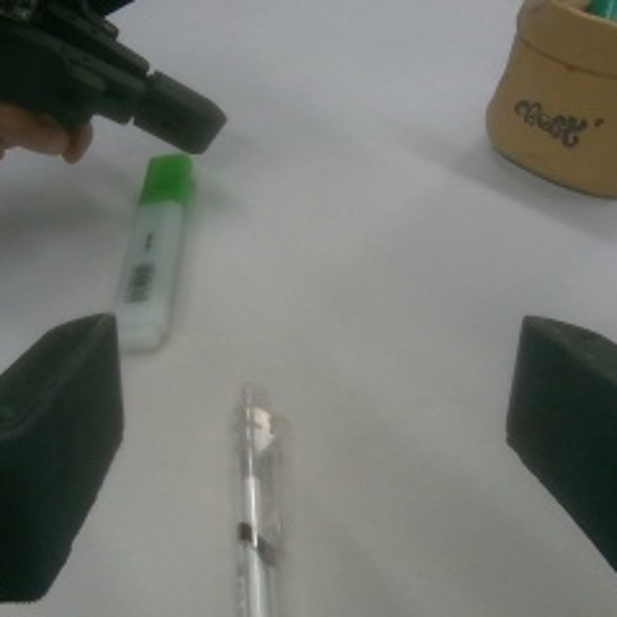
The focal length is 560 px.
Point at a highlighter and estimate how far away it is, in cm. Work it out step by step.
Location: (150, 276)
Edge pixels: (129, 248), (178, 257)
Size in the image = √((178 - 129)² + (257 - 248)²) = 50 px
Physical size ≈ 2.3 cm
Distance from the camera = focal length × physical size / size in the image = 560 × 2.3 / 50 = 25.8 cm
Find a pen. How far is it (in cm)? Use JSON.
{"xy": [258, 446], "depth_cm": 20.3}
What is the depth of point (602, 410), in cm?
7.8
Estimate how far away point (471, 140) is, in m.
0.29
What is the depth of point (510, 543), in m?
0.17
